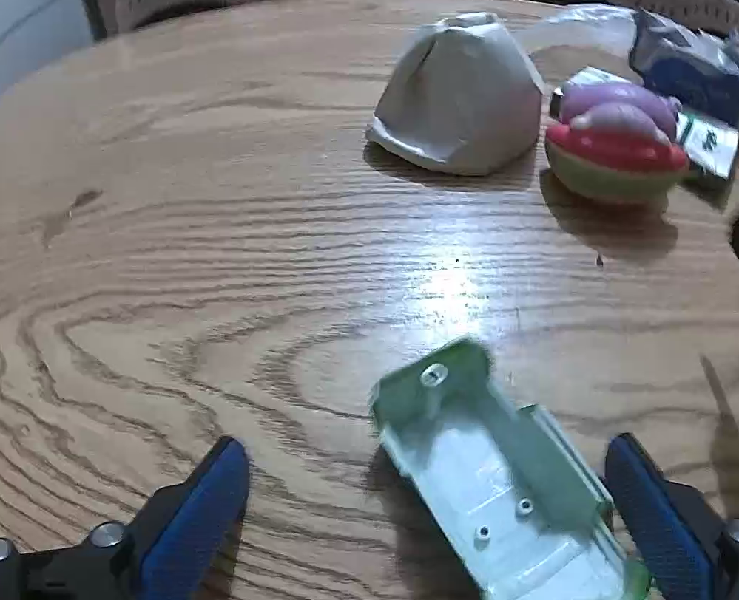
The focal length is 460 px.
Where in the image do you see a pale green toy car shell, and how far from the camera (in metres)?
(506,519), 0.092 metres

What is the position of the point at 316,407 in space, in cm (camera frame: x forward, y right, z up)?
(12.8, -1.5, -3.1)

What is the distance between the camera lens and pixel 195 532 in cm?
8.4

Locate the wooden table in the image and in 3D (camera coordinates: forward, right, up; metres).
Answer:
(125,249), at (0.173, -0.105, 0.022)

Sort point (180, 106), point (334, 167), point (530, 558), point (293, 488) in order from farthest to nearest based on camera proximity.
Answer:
point (180, 106) → point (334, 167) → point (293, 488) → point (530, 558)

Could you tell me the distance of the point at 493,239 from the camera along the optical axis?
0.530 feet

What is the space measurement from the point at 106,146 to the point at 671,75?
326mm

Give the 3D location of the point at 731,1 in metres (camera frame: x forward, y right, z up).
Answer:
(0.624, 0.805, 0.718)

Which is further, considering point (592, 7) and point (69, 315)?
point (592, 7)

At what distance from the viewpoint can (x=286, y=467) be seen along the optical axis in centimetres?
11.8

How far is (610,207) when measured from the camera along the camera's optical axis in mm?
170

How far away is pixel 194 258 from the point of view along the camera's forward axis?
16.6 cm

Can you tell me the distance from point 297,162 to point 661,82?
20.5 cm

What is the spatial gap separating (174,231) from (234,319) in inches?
2.27

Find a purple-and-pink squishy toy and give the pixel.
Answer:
[617, 142]

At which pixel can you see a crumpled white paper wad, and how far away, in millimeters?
(458, 94), 165 millimeters

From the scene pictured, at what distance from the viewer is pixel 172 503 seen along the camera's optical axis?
0.08 meters

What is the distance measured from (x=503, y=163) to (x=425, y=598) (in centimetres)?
16.5

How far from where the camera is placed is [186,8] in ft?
2.58

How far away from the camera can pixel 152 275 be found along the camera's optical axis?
163mm

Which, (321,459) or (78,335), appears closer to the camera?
(321,459)
